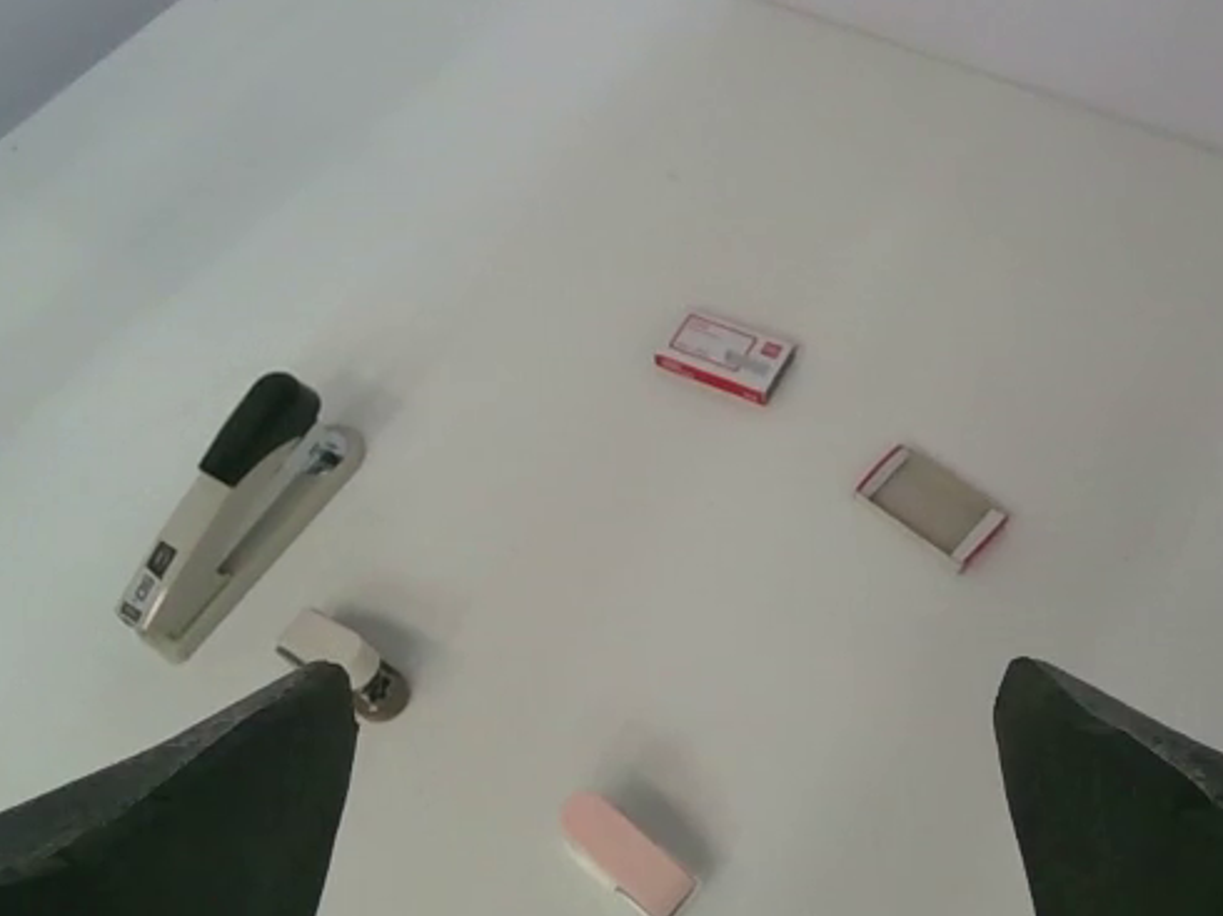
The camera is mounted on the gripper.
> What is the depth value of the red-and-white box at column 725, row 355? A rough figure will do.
59 cm.
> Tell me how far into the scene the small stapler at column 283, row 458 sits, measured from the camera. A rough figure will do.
54 cm.
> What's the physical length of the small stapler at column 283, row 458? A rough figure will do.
14 cm.
